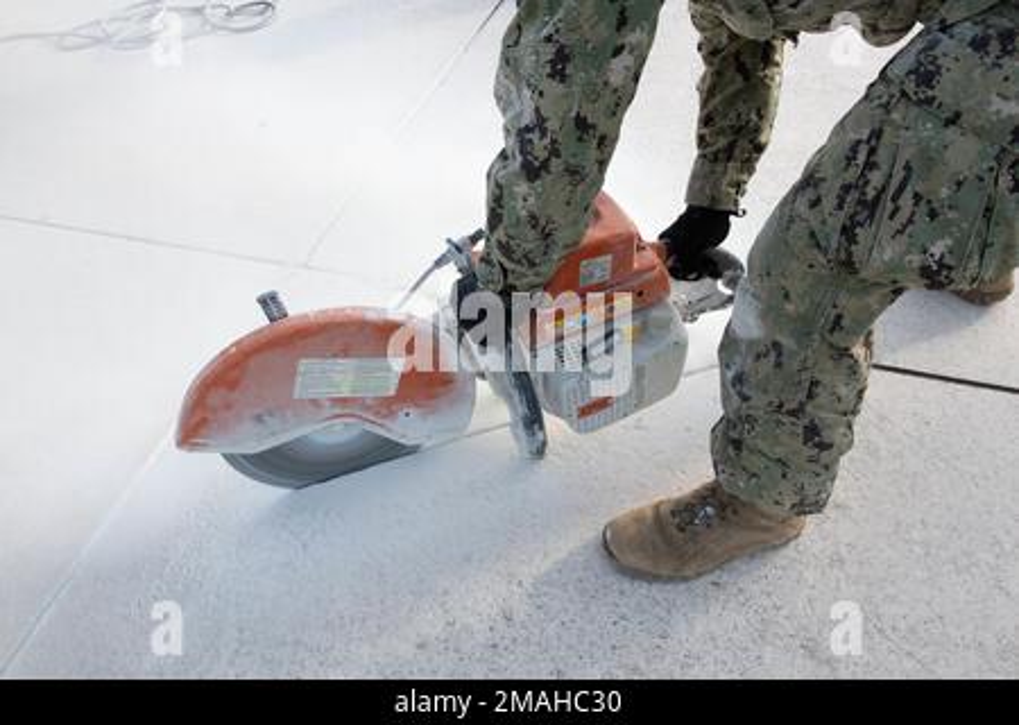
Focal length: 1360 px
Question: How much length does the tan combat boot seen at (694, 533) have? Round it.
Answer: 1 foot

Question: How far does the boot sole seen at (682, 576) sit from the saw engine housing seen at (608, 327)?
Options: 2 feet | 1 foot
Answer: 1 foot

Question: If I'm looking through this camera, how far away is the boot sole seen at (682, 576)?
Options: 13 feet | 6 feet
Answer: 6 feet

